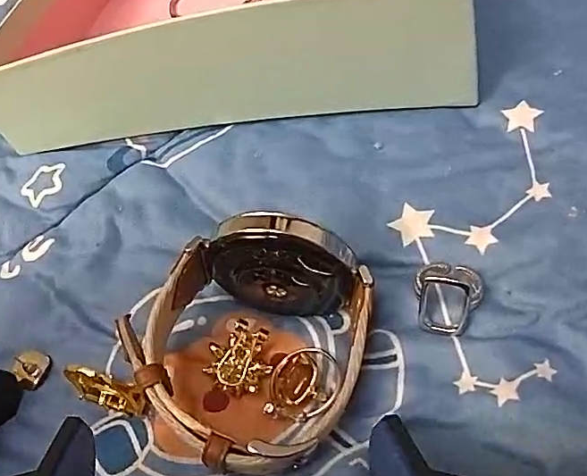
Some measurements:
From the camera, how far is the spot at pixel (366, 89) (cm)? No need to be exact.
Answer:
18
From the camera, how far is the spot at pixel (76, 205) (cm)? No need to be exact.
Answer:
20
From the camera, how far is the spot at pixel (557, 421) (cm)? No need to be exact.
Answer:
11
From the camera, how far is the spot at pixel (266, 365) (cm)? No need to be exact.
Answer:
14
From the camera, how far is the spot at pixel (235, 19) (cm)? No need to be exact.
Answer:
16
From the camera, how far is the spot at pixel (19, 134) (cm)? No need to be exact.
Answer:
22
